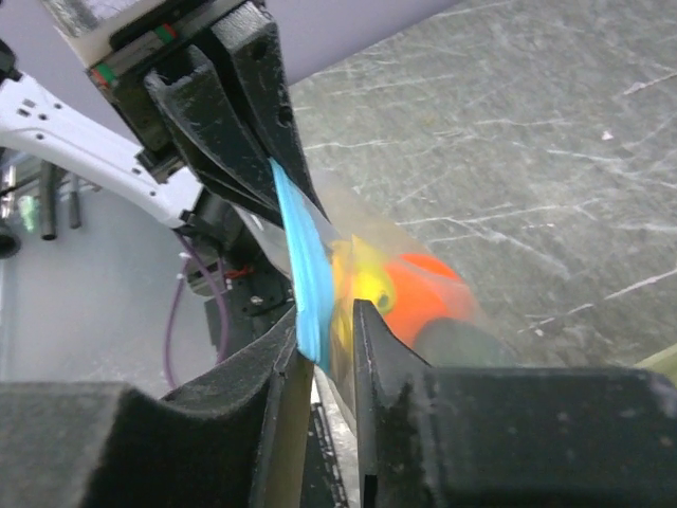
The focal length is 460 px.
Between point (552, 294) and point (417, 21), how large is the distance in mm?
488

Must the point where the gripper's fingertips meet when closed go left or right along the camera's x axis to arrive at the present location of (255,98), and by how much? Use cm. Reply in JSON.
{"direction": "left", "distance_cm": 3.2}

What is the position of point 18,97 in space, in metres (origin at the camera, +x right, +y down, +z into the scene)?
(-0.287, -0.140, 0.416)

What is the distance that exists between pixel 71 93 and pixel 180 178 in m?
0.320

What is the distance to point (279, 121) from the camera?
0.196 meters

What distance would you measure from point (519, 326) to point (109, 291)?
0.588 metres

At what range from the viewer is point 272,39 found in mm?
168

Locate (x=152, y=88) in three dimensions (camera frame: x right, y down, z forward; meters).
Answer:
(-0.063, -0.056, 0.156)

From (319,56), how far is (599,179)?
1.528 feet

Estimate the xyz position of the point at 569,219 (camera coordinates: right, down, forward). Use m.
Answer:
(0.267, -0.040, 0.519)

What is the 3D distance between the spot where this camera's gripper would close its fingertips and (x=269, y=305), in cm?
45.9

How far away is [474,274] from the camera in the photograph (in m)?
0.532

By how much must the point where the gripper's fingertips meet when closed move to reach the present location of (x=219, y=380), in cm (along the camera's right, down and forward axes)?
(-2.0, 0.4, -6.8)

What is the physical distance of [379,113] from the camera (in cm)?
67.2

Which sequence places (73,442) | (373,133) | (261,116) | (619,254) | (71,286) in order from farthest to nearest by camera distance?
(71,286) > (373,133) > (619,254) > (261,116) > (73,442)

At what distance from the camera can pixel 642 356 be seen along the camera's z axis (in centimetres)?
44.3

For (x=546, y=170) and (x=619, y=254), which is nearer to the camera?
(x=619, y=254)

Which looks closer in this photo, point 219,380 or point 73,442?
point 73,442

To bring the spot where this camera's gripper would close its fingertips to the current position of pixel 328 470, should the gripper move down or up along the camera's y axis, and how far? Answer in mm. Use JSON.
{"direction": "down", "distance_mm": 218}

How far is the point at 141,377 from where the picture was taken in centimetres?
62.9

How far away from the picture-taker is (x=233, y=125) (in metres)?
0.182

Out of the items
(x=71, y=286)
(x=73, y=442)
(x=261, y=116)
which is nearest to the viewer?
(x=73, y=442)

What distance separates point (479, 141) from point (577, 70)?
0.159 m

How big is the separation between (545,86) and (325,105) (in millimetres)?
317

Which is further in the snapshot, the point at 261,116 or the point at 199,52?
the point at 261,116

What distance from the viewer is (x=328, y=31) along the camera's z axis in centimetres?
71.4

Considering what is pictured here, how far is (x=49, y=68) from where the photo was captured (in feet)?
2.105
